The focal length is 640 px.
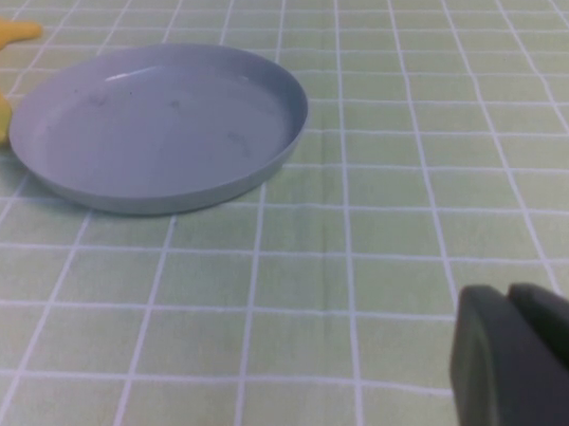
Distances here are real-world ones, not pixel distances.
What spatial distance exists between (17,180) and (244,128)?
0.15 meters

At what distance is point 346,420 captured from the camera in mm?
267

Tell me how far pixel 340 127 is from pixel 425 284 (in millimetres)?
148

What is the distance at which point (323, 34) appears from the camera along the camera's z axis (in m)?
0.55

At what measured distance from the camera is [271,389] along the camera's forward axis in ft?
0.91

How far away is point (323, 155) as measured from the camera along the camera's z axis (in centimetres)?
40.7

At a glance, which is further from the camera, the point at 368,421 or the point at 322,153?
the point at 322,153

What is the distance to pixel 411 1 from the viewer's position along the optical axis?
1.973 feet

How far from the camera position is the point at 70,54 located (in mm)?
520

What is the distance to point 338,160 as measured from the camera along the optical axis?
404 mm

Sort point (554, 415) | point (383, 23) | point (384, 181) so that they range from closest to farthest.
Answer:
point (554, 415)
point (384, 181)
point (383, 23)

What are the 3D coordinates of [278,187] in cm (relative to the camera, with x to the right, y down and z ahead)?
(-0.3, -1.5, 38.2)

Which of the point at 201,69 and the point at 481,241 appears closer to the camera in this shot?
the point at 481,241

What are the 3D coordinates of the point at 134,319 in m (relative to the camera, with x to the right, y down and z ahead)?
(-0.072, 0.051, 0.305)

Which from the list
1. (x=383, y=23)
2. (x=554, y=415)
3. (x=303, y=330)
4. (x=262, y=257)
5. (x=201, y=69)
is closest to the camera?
(x=554, y=415)

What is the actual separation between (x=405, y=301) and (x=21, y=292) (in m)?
0.19

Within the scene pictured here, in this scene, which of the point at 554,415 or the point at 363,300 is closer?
the point at 554,415

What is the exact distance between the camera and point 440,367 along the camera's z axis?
287mm

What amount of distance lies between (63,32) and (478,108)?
348 mm

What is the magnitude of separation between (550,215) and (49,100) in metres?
0.33

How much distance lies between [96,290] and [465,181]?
22.2cm

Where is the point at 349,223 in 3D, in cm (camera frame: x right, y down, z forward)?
(3.6, 0.6, 35.8)

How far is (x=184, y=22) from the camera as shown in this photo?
568 mm
